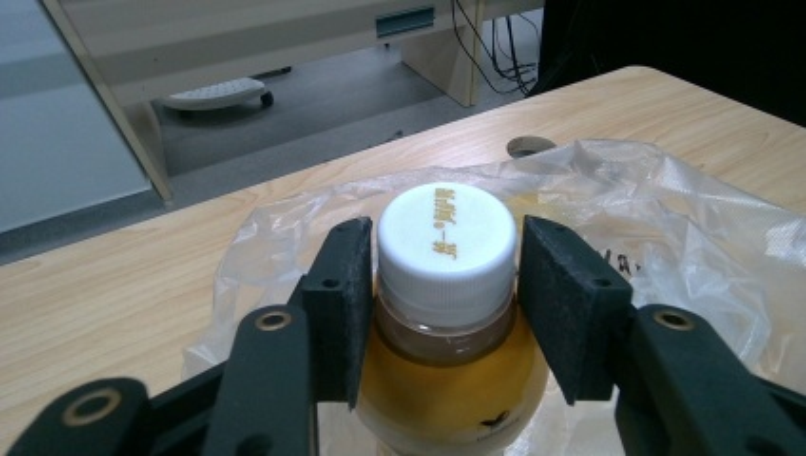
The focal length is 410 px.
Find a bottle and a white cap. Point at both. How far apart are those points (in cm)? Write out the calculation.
Bottle: at (455, 375), depth ≈ 8.2 cm
White cap: at (445, 225), depth ≈ 7.4 cm
Difference across the image ≈ 3.0 cm
Depth difference = 8.2 − 7.4 = 0.8 cm
Straight-line distance = √(difference across the image² + depth difference²) = √(3.0² + 0.8²) = 3.1 cm
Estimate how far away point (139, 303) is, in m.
0.282
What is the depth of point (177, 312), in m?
0.274
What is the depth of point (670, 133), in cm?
40.1
